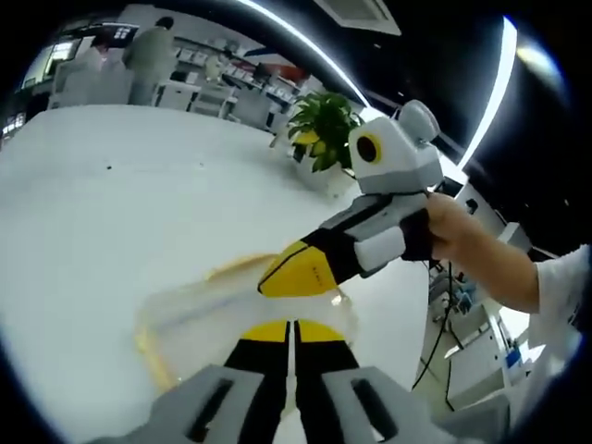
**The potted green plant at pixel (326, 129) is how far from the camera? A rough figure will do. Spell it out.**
five hundred four millimetres

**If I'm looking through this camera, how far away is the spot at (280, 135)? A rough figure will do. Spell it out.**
seven hundred thirty-eight millimetres

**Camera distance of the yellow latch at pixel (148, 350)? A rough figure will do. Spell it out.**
one hundred nine millimetres

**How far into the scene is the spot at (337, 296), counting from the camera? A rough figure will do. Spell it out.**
two hundred ninety-eight millimetres

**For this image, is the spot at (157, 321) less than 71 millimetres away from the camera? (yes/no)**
no

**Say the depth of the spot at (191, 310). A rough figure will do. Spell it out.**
one hundred sixty-six millimetres

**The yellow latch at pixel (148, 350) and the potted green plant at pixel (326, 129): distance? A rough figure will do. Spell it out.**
five hundred ninety-eight millimetres

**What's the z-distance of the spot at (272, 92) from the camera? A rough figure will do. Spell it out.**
four thousand four hundred sixty-nine millimetres

